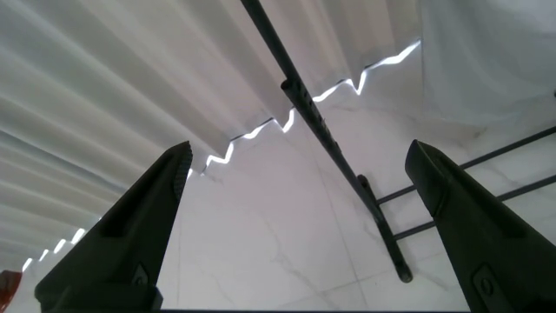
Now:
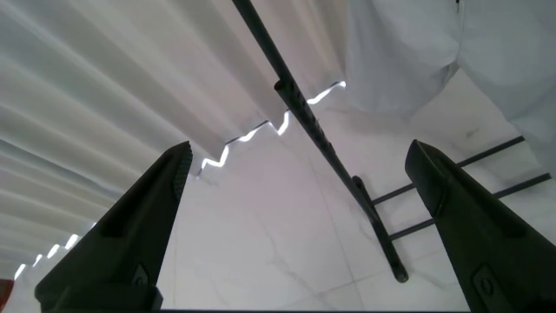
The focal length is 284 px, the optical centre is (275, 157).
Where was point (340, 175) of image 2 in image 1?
[346, 174]
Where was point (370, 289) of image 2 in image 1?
[374, 288]
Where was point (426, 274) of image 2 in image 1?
[430, 274]
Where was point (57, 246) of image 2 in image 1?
[64, 241]
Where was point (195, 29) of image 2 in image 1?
[201, 25]
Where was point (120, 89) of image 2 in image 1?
[126, 86]
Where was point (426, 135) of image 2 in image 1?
[431, 134]
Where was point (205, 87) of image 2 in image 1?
[210, 84]
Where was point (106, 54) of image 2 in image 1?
[112, 50]
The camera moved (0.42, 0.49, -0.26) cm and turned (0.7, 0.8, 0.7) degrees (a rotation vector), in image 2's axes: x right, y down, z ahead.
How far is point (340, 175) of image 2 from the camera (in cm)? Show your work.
In image 1: (346, 174)
Lens distortion: small
With the camera's turn undone = (346, 174) rotated by (-0.7, -0.8, -0.7) degrees = (342, 177)
Parallax in x = 342 - 340 = 2 px, too small to triangulate
Depth ≈ 70.0 cm
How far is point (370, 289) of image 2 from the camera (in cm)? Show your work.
In image 1: (374, 288)
Lens distortion: small
With the camera's turn undone = (374, 288) rotated by (-0.7, -0.8, -0.7) degrees = (372, 290)
Parallax in x = 372 - 370 = 2 px, too small to triangulate
Depth ≈ 93.3 cm
